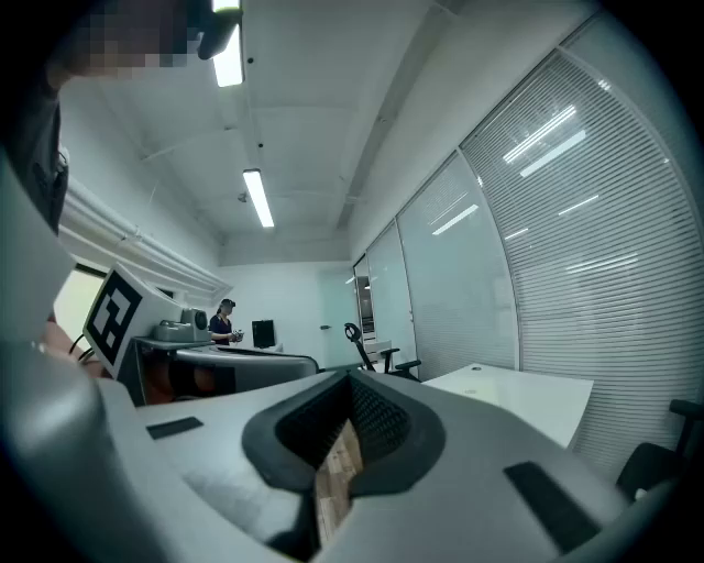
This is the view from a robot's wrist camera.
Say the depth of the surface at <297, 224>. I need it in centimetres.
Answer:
351.4
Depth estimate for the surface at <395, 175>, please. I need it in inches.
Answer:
71.2
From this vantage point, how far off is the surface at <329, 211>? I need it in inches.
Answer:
129.6
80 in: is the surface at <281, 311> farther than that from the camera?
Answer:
Yep.
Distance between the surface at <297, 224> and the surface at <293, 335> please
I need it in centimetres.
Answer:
238.9
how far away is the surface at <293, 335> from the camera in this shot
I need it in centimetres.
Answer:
306.2
